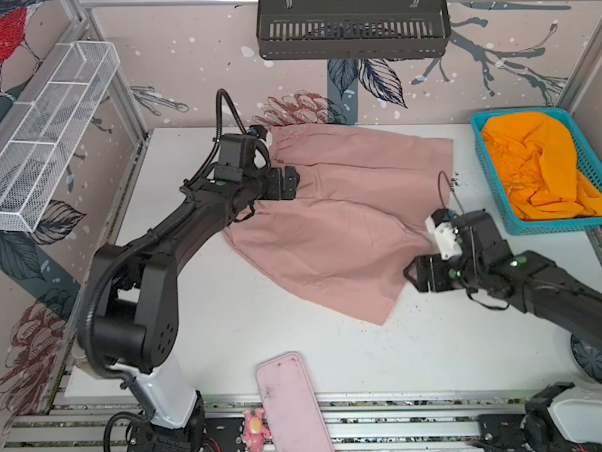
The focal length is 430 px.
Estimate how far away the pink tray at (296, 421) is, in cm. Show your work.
Edge pixels: (268, 429), (323, 413)
True span ≈ 9.6 cm
Apparent span = √((323 − 268)² + (429 − 413)²) = 57 px
Depth = focal length × true span / apparent span = 430 × 9.6 / 57 = 72.4 cm
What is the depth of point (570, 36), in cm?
104.3
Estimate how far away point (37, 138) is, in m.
0.78
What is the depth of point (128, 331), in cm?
47.6
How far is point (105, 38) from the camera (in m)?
1.04
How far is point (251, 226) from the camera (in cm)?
101.5
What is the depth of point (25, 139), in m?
0.76
